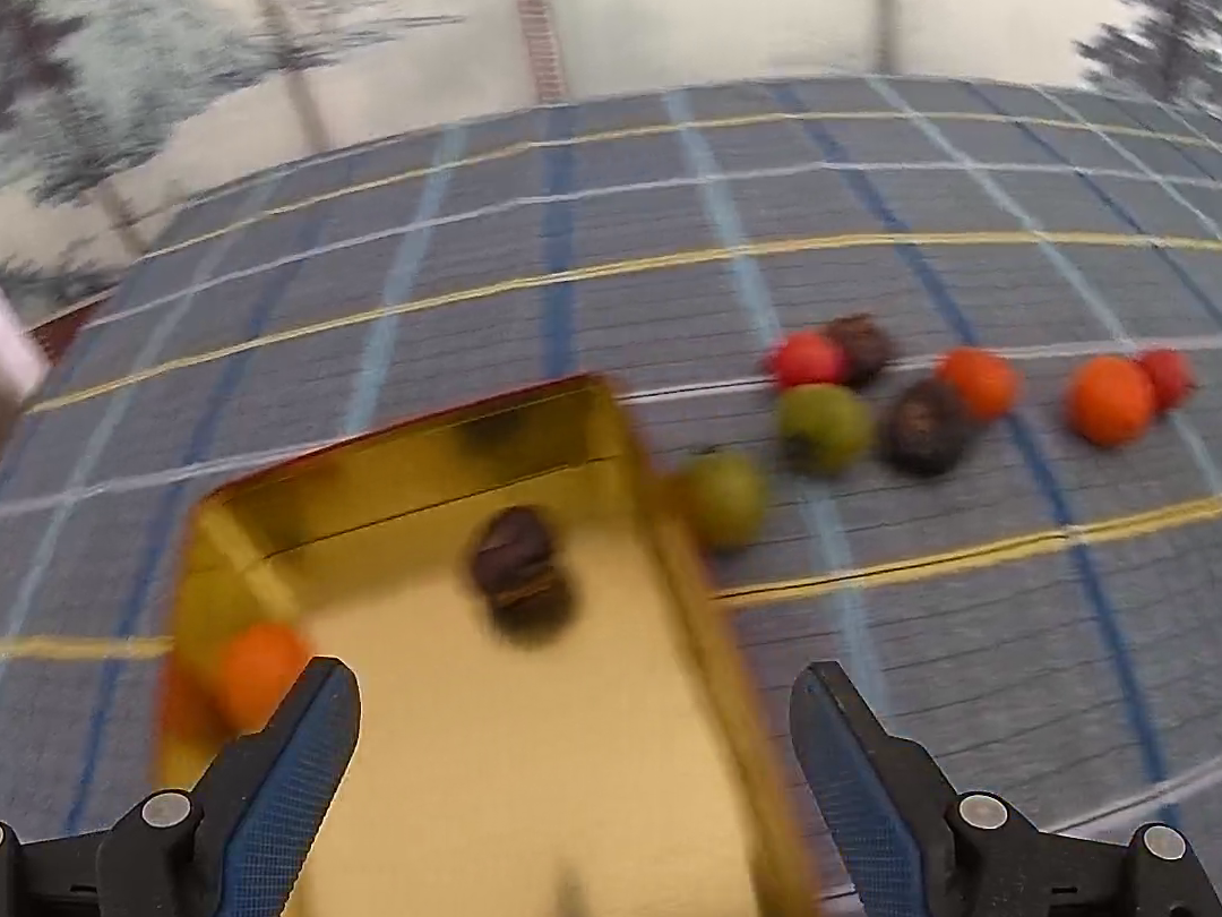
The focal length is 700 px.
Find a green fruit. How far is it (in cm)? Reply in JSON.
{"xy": [823, 422], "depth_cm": 24.5}
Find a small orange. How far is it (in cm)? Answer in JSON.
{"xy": [1111, 402], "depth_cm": 22.8}
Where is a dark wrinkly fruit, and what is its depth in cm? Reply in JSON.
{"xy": [929, 427], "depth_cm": 24.3}
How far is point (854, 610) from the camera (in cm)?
22.4
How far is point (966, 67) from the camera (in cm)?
76.9
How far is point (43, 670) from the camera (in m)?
0.27
